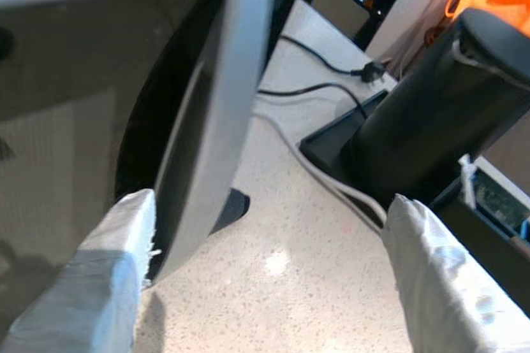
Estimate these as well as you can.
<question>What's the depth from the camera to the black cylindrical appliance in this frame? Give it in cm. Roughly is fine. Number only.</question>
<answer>39</answer>
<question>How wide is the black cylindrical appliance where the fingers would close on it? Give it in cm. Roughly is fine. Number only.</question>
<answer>11</answer>
